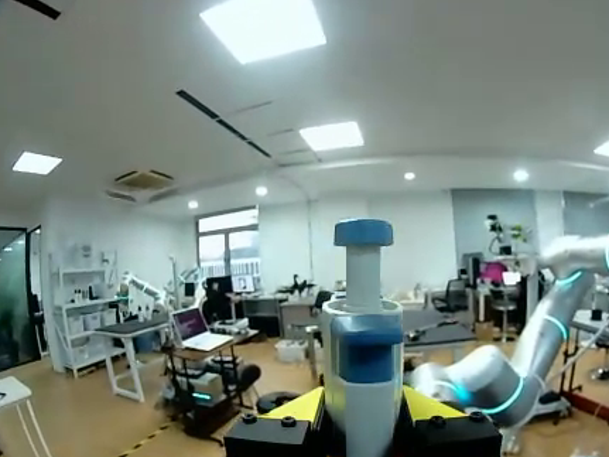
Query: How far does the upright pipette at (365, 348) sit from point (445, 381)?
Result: Around 505 mm
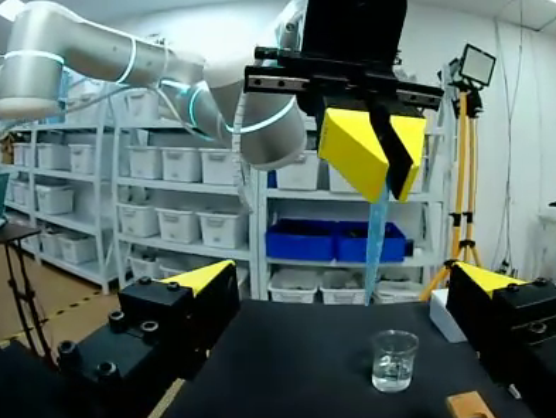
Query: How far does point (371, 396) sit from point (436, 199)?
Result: Around 1563 mm
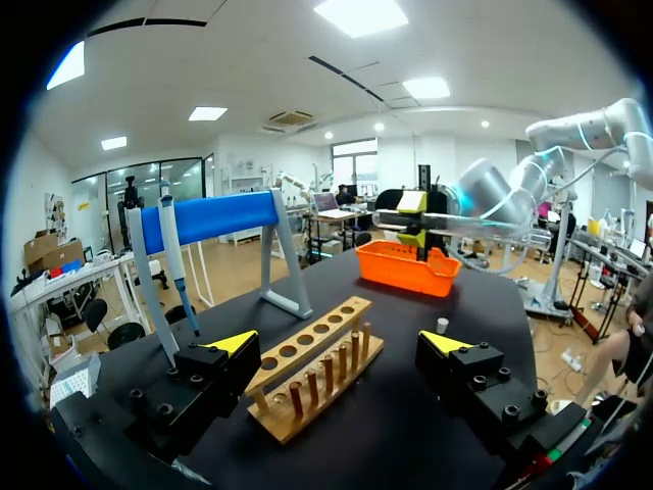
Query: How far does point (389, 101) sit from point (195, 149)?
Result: Around 4805 mm
